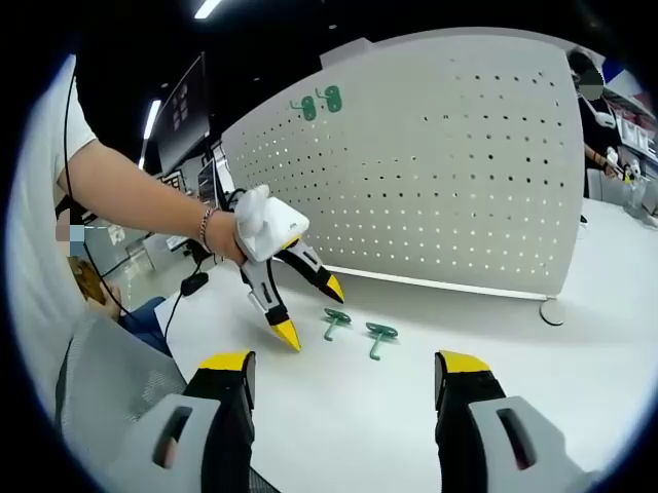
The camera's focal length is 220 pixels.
Q1. Is the spot at (306,178) nearer the camera than the spot at (241,333) is? True or false?
A1. false

Q2. Is the spot at (300,148) nearer the camera than the spot at (257,190) is? True or false?
A2. false

Q3. Is the spot at (512,146) nearer the camera than the spot at (319,302) is? True or false?
A3. true

Q4. What's the distance from my viewpoint to the spot at (447,131)? A rough figure will do.
A4. Approximately 215 millimetres.

Q5. Roughly how far is the spot at (319,302) from the spot at (257,190) in the actual scene? A rough figure will do.
A5. Roughly 222 millimetres in a straight line.

